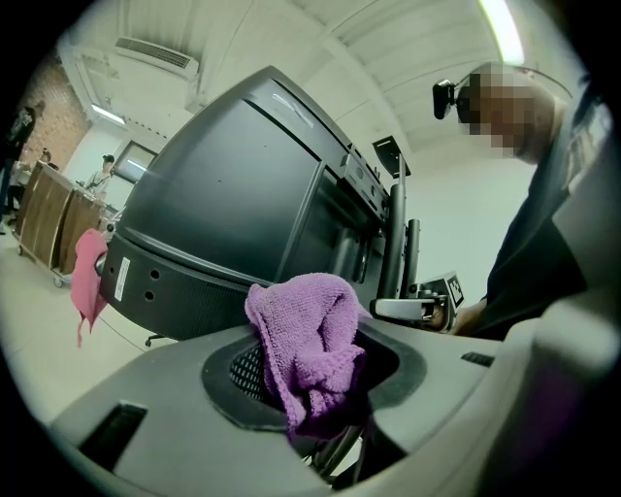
Operator: Give me the depth of the spot at pixel x=415, y=290.
A. 19 inches
B. 5 inches
C. 38 inches
D. 9 inches
Robot: D.
Operator: Give me the depth of the spot at pixel x=186, y=249.
A. 7 inches
B. 13 inches
Robot: A.
Operator: Give me the depth of the spot at pixel x=357, y=250.
A. 15 inches
B. 7 inches
C. 3 inches
Robot: A.
Operator: Give me the depth of the spot at pixel x=428, y=285.
A. 18 inches
B. 9 inches
Robot: B.
Operator: Give me the depth of the spot at pixel x=239, y=252.
A. 14 inches
B. 9 inches
C. 22 inches
D. 6 inches
Robot: B.
